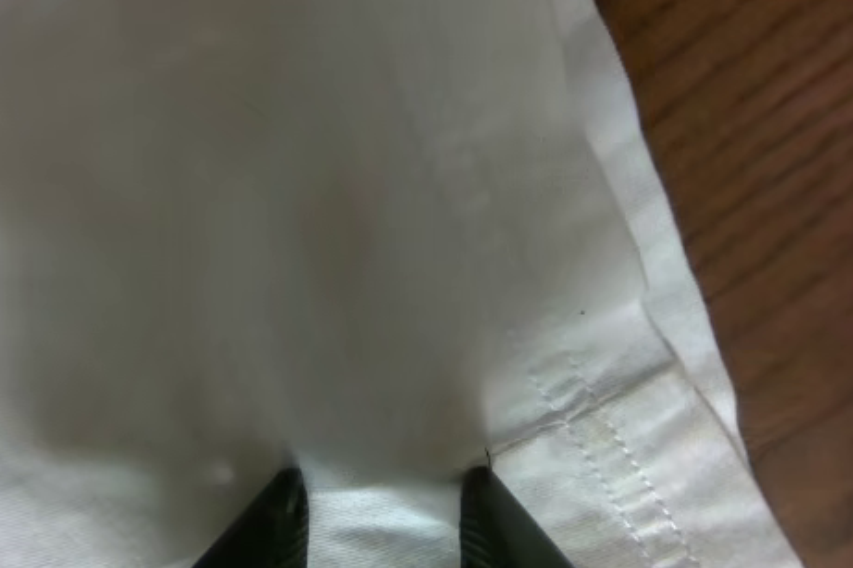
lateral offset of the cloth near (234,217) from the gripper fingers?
Approximately 0.020 meters left.
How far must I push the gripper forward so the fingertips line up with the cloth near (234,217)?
0.008 meters ahead.
